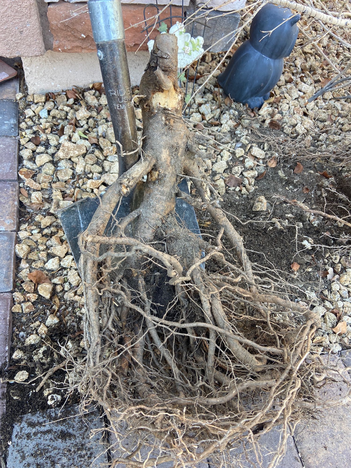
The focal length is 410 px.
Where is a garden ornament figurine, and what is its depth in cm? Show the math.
Location: (261, 56)
Opposite edges: (236, 101), (286, 8)
Size in pixels = sqrt((286 - 236)^2 + (101 - 8)^2) = 106 px
Physical size: about 20.5 cm
Depth = focal length * physical size / size in pixels = 410 * 20.5 / 106 = 79.3 cm
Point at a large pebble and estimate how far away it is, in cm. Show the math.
Location: (70, 150)
Opposite edges: (56, 153), (86, 148)
Size in pixels = sqrt((86 - 56)^2 + (153 - 148)^2) = 30 px
Physical size: about 5.7 cm
Depth = focal length * physical size / size in pixels = 410 * 5.7 / 30 = 77.9 cm
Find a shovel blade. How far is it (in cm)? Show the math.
Location: (89, 206)
Opposite edges: (61, 223), (193, 209)
Size in pixels = sqrt((193 - 61)^2 + (223 - 209)^2) = 133 px
Physical size: about 21.3 cm
Depth = focal length * physical size / size in pixels = 410 * 21.3 / 133 = 65.7 cm
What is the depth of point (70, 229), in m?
0.65
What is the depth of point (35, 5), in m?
0.69
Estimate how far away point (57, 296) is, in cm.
67.9
